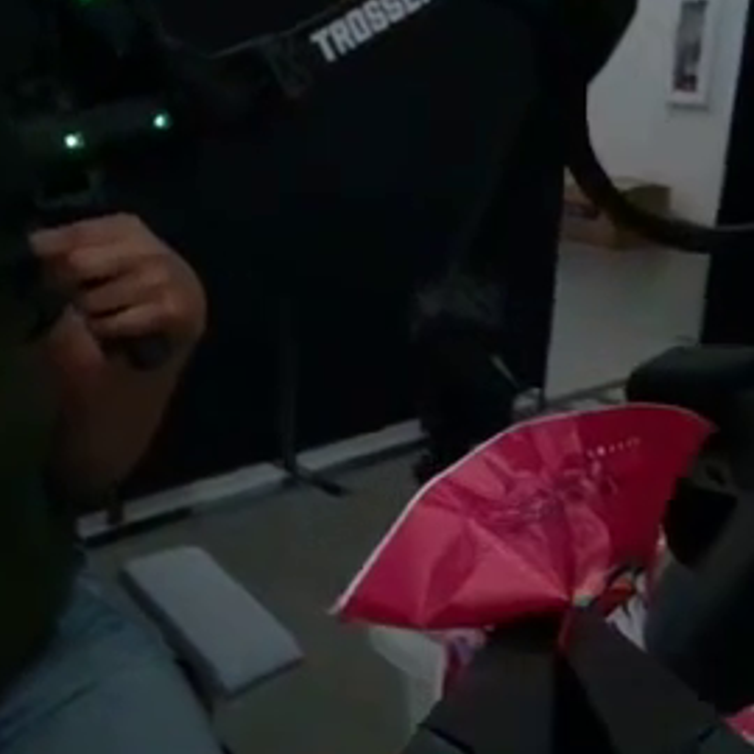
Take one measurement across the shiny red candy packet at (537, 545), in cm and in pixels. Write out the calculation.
True span ≈ 2.2 cm
Edges: (482, 448), (570, 603)
Apparent span = √((570 − 482)² + (603 − 448)²) = 178 px
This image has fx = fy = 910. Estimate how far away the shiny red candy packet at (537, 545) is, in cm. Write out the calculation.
Depth = focal length × true span ÷ apparent span = 910 × 2.2 ÷ 178 = 11.2 cm
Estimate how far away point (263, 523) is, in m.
2.542
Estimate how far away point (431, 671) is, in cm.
32.8
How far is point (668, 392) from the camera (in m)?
0.229
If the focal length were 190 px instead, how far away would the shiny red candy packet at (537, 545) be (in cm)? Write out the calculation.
Depth = focal length × true span ÷ apparent span = 190 × 2.2 ÷ 178 = 2.3 cm
